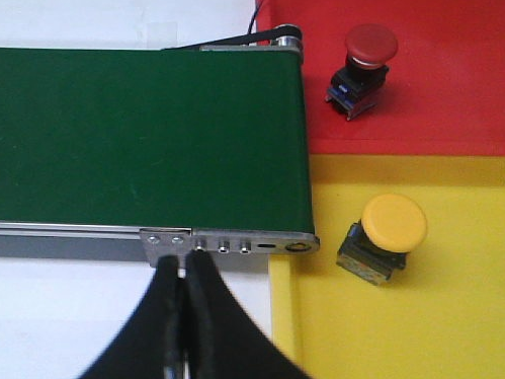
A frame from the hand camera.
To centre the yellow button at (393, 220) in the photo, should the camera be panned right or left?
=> right
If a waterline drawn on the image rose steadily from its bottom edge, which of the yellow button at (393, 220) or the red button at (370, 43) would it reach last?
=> the red button
